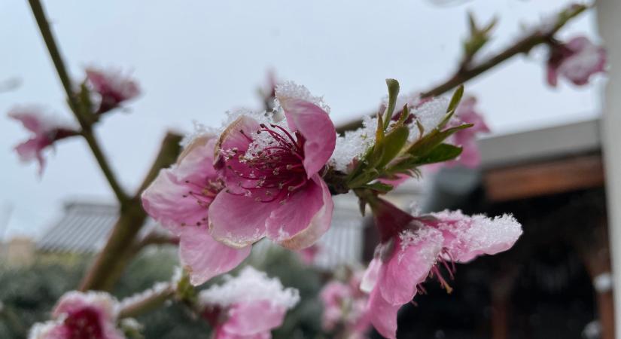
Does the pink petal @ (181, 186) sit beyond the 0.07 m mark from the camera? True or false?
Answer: True.
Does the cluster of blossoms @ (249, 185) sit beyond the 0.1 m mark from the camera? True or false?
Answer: True.
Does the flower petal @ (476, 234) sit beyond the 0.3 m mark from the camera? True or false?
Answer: False.
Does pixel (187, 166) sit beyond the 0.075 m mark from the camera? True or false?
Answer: True.
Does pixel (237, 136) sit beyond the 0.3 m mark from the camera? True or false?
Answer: False.
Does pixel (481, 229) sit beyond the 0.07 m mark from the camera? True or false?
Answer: True.
